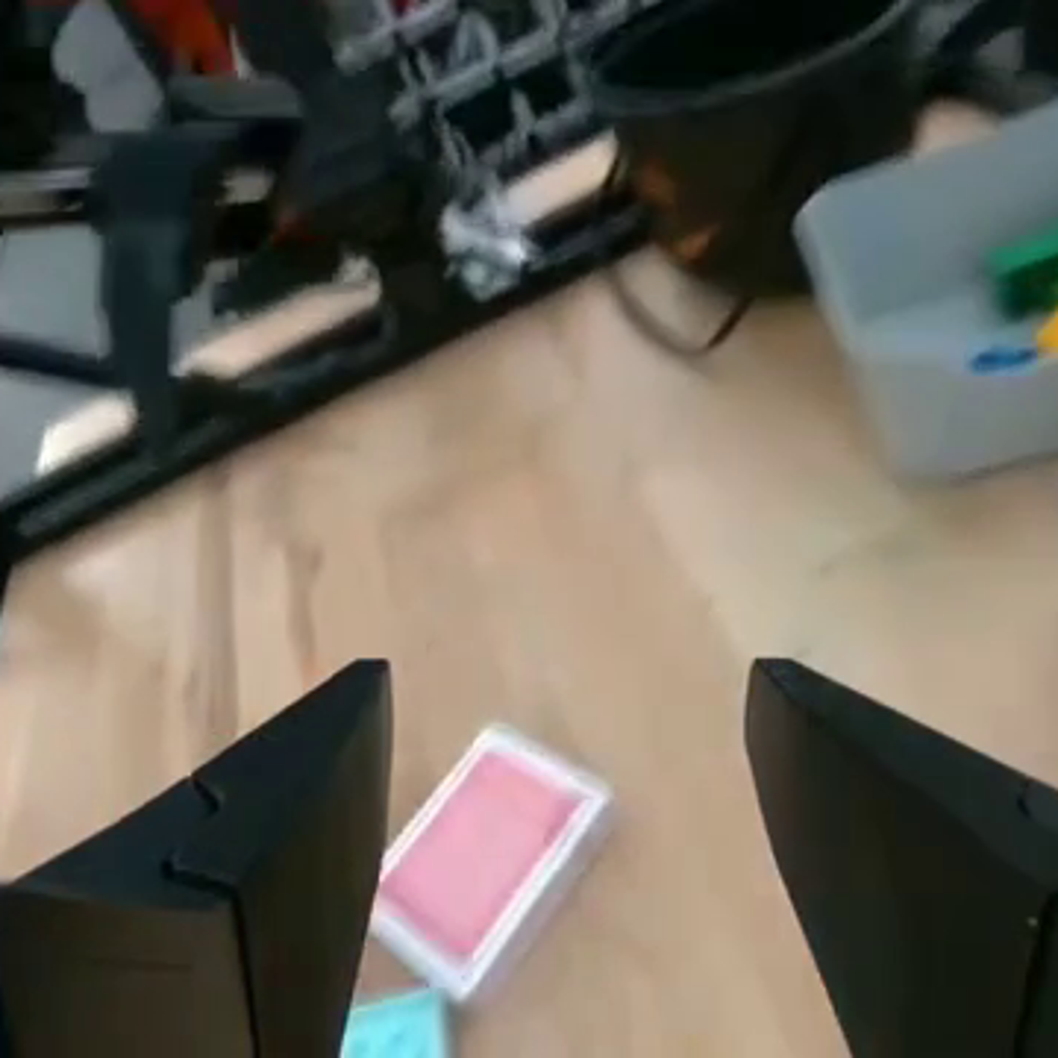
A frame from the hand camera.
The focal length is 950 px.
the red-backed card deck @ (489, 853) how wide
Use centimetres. 9.2 cm
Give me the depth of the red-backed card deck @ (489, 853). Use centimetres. 35.6 cm
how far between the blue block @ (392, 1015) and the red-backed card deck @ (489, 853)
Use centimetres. 6.5 cm
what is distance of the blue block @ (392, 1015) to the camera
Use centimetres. 33.5 cm
